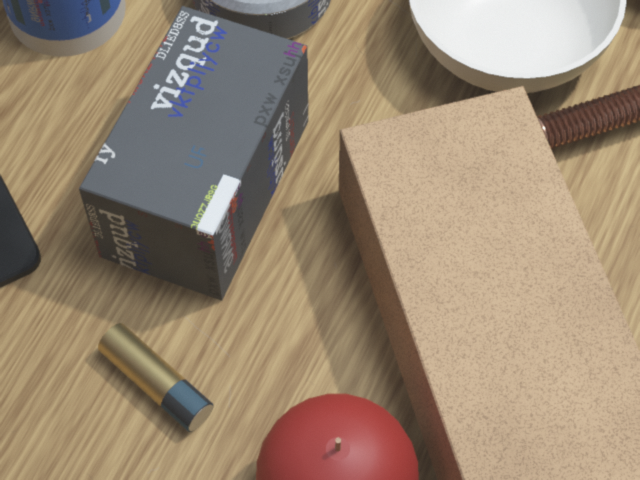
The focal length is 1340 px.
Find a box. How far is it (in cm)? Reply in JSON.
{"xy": [198, 152], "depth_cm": 66.3}
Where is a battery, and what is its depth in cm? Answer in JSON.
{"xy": [155, 377], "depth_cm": 66.1}
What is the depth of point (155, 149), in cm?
66.4
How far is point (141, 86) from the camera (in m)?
0.682
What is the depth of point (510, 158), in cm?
67.4
